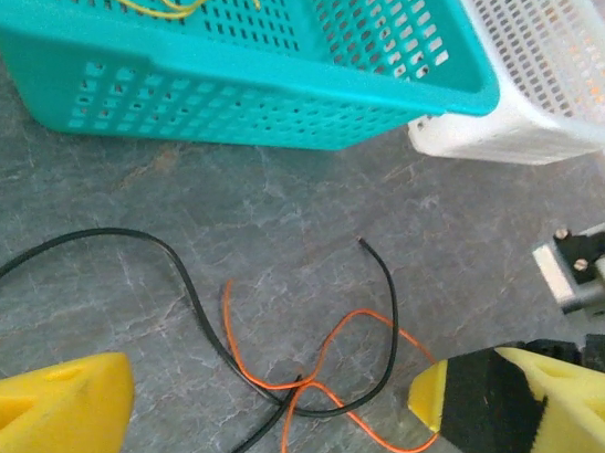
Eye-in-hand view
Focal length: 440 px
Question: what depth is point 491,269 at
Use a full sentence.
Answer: Point 491,269 lies at roughly 351 mm from the camera.

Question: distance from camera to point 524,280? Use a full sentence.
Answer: Measured from the camera, point 524,280 is 370 mm away.

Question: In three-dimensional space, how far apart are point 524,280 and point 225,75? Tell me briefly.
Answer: Straight-line distance, point 524,280 to point 225,75: 327 mm.

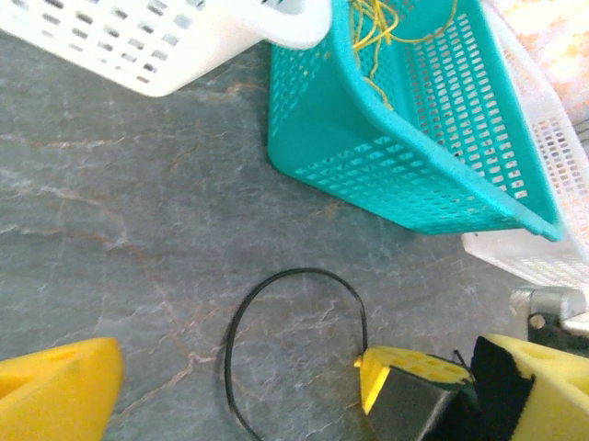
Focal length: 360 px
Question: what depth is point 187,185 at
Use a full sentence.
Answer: Point 187,185 lies at roughly 207 mm from the camera.

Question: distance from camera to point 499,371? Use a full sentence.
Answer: Measured from the camera, point 499,371 is 81 mm away.

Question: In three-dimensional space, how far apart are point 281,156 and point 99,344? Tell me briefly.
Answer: Straight-line distance, point 281,156 to point 99,344: 173 mm.

